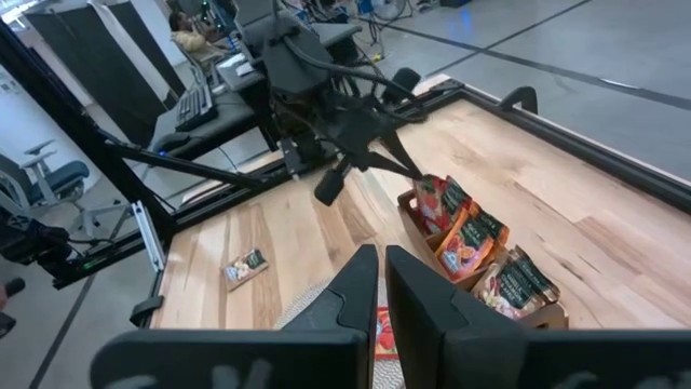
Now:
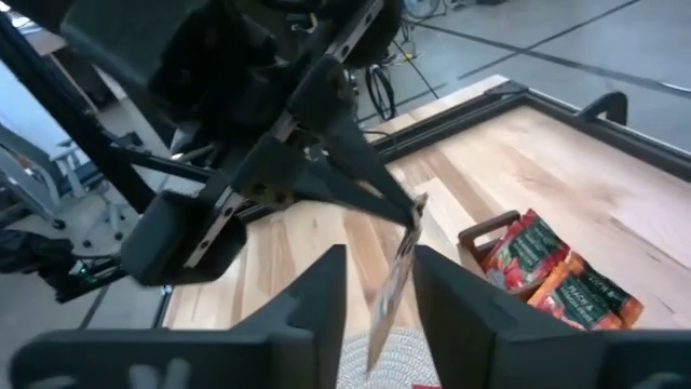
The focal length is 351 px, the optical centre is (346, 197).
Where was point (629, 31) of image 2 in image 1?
[575, 32]
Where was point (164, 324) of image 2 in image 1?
[160, 294]
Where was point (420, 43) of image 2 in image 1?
[388, 44]
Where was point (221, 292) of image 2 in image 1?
[209, 262]
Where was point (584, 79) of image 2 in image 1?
[536, 76]
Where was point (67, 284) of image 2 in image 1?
[64, 271]
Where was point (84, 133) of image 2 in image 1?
[83, 132]
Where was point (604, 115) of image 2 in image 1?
[519, 104]
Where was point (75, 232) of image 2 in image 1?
hidden
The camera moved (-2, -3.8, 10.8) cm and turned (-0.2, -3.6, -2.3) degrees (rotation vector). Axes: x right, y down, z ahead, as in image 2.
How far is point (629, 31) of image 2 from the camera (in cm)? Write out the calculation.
Same point in image 1: (575, 32)
Lens distortion: small
Without the rotation = (575, 32) rotated by (0.2, 3.6, 2.3) degrees = (615, 33)
Shift in x = 615 - 629 = -14 px
Pixels from centre = 615 - 346 = 269 px
Depth = (focal length · move right - pixels from centre · move ahead) / shift = (351 · (-2) - 269 · 10.8) / (-14) = (-702 - 2905.2) / (-14) = -3607.2 / (-14) = 257.7 cm
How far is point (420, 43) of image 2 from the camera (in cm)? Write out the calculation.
Same point in image 1: (388, 44)
Lens distortion: small
Without the rotation = (388, 44) rotated by (0.2, 3.6, 2.3) degrees = (417, 43)
Shift in x = 417 - 420 = -3 px, too small to triangulate
Depth ≈ 411.4 cm
